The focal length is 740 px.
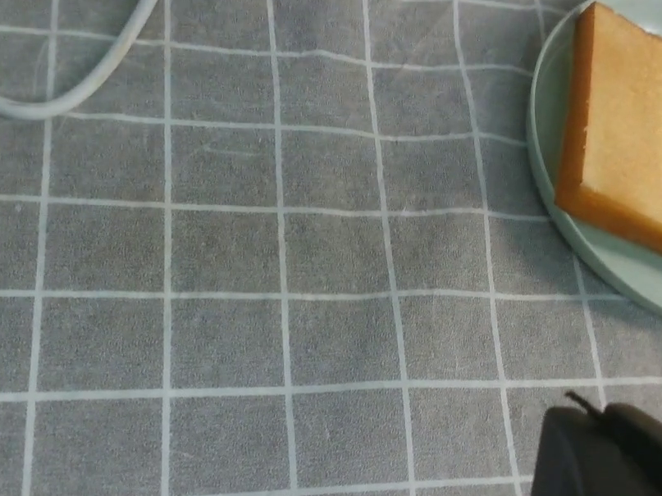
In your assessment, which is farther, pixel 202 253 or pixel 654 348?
pixel 654 348

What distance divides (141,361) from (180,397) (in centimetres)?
2.0

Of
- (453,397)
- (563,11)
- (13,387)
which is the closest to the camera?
(13,387)

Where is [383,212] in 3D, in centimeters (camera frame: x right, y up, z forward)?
(2.3, 1.6, 33.2)

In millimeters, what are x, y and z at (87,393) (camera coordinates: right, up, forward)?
(-88, -53, 265)

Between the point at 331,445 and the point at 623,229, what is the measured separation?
0.17m

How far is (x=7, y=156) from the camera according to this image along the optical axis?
28.6cm

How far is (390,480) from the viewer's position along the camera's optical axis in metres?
0.29

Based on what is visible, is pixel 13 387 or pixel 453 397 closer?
pixel 13 387

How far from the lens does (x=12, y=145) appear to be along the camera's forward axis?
288mm

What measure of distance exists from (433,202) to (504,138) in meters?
0.05

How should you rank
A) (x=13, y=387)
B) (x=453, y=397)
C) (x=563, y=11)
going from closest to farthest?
(x=13, y=387), (x=453, y=397), (x=563, y=11)

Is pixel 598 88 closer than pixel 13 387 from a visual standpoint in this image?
No

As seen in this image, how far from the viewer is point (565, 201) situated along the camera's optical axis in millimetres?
335

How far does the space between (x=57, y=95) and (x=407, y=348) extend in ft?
0.58

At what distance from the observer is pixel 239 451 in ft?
0.90

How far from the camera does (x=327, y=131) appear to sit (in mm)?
336

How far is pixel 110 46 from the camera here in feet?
1.04

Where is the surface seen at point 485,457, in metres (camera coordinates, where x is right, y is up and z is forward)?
(0.064, -0.087, 0.307)

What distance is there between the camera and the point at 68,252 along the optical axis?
0.920 feet

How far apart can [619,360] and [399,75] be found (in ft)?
0.55

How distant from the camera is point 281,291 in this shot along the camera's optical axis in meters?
0.30
